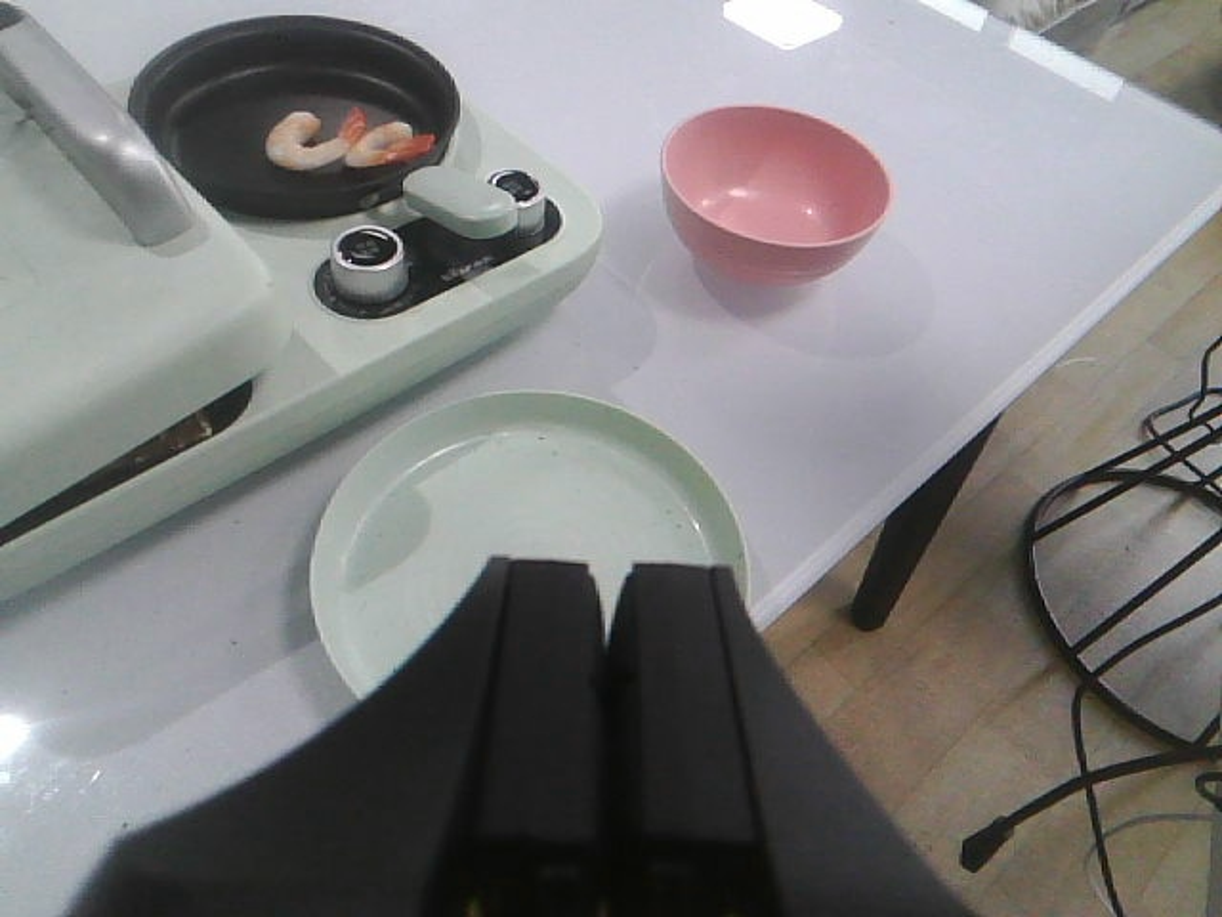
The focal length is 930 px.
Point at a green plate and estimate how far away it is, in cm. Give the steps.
Position in the image: (548, 476)
Endpoints: (312, 575), (705, 470)
Size in pixels = sqrt((705 - 312)^2 + (575 - 470)^2) = 407 px
Physical size: about 18.0 cm
Distance from the camera = focal length * physical size / size in pixels = 930 * 18.0 / 407 = 41.1 cm
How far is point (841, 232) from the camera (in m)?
0.570
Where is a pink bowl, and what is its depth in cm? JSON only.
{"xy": [778, 195], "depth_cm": 59.5}
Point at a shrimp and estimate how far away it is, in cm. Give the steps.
Position in the image: (392, 142)
Endpoints: (350, 149), (432, 135)
Size in pixels = sqrt((432 - 350)^2 + (149 - 135)^2) = 83 px
Physical size: about 4.4 cm
Distance from the camera = focal length * physical size / size in pixels = 930 * 4.4 / 83 = 49.3 cm
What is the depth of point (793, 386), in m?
0.512
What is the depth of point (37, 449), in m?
0.320
